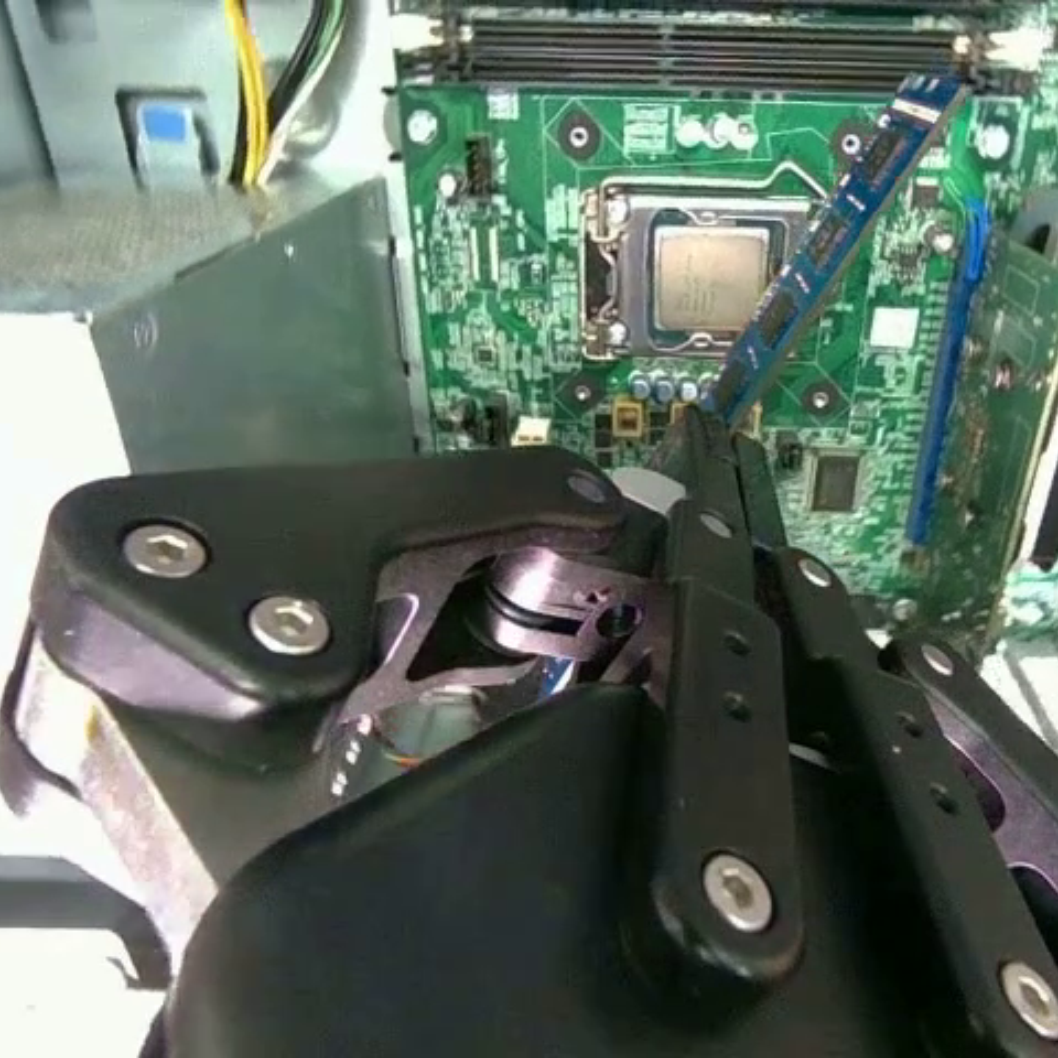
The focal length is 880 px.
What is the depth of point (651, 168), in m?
0.244
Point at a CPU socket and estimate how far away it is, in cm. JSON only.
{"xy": [679, 263], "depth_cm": 25.1}
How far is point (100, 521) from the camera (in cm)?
7.4
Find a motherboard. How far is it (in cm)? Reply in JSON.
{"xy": [973, 419], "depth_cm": 24.3}
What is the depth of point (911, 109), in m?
0.180
